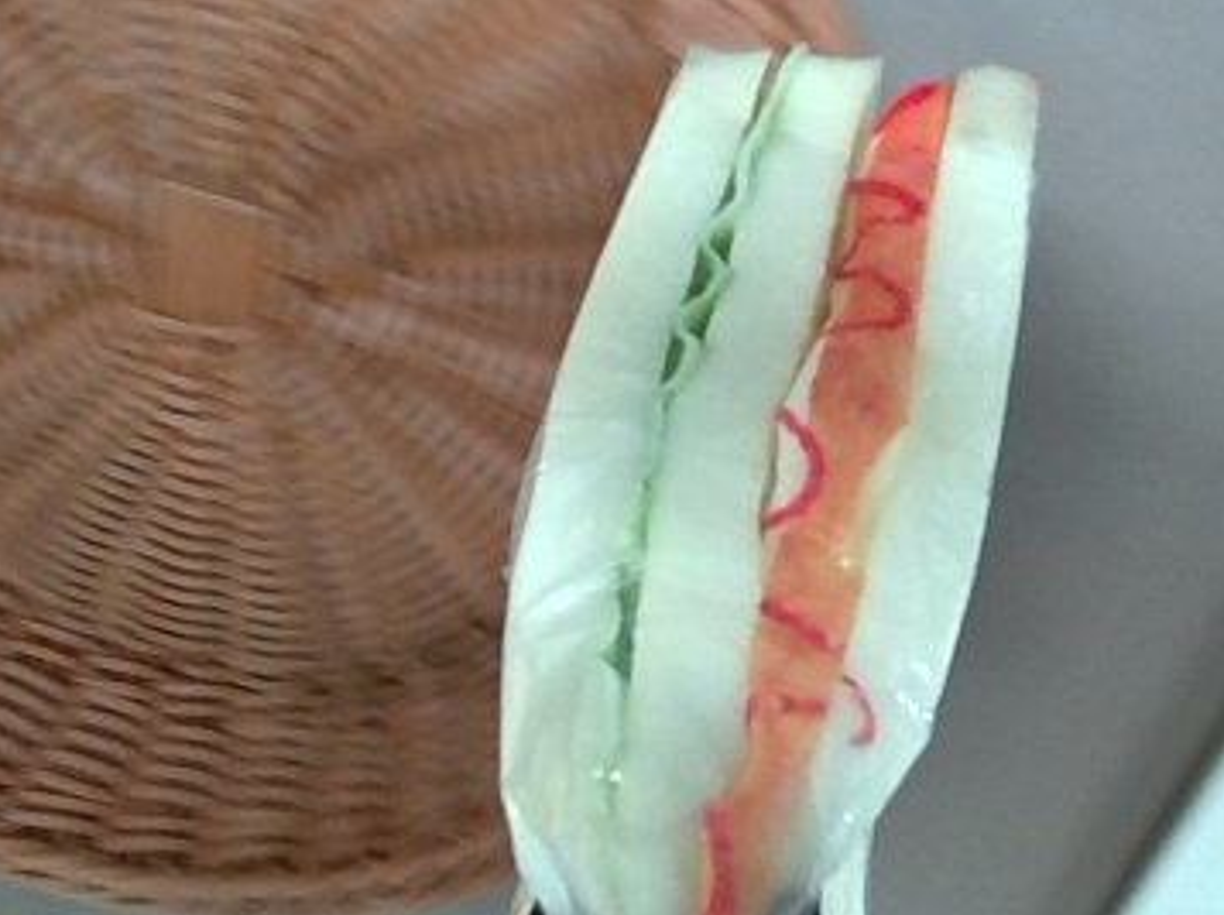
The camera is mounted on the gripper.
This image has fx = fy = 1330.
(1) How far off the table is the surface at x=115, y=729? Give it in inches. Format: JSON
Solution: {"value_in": 1.0}
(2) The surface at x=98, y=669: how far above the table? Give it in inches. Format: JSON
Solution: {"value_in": 0.6}
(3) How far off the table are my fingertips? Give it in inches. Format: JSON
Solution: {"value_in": 6.4}
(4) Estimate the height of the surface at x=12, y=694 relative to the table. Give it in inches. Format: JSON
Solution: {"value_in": 1.1}
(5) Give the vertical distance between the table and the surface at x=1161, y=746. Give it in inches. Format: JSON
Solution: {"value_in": 0.0}
